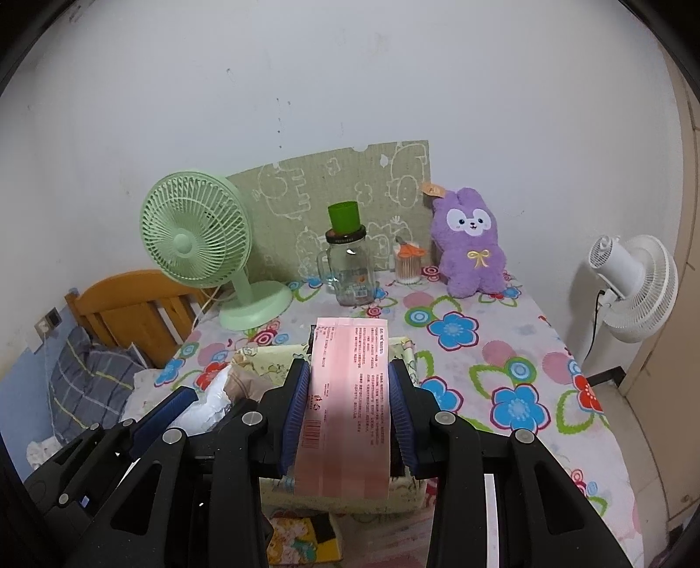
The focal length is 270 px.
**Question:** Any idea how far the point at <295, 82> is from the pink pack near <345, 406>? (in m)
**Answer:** 0.577

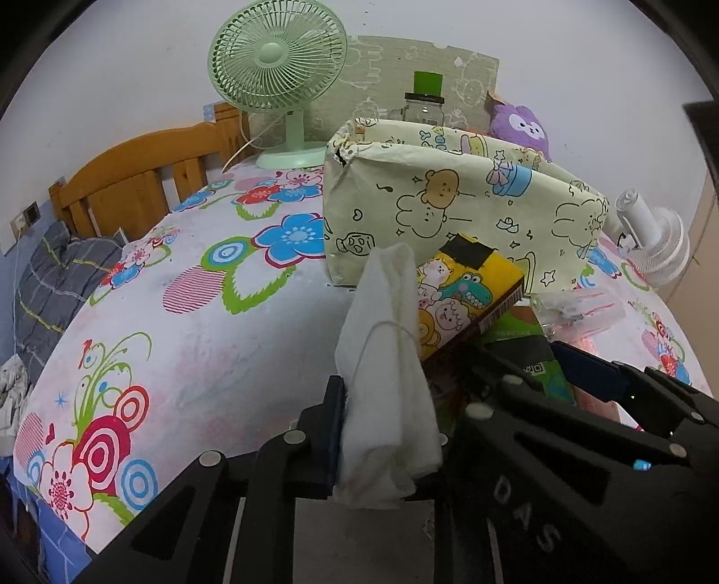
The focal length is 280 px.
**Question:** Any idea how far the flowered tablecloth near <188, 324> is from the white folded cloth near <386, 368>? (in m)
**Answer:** 0.154

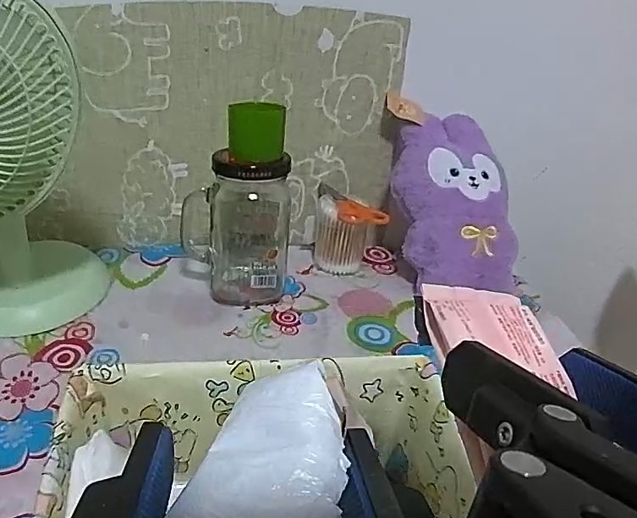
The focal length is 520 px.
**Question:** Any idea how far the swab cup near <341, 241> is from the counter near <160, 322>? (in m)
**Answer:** 0.210

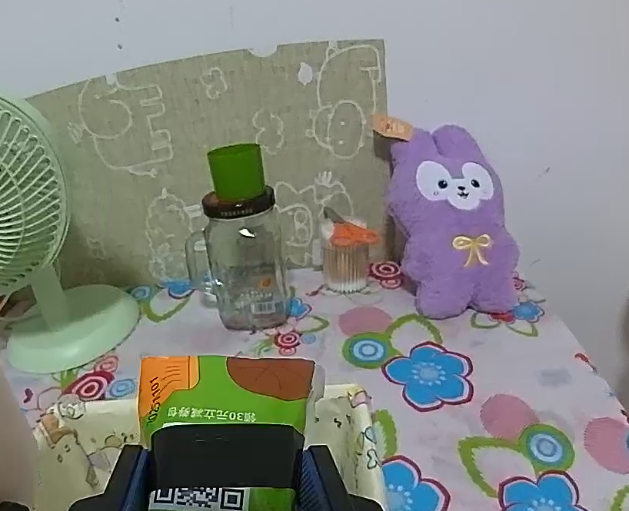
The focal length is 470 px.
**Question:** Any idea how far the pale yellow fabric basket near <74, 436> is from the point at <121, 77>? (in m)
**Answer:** 0.422

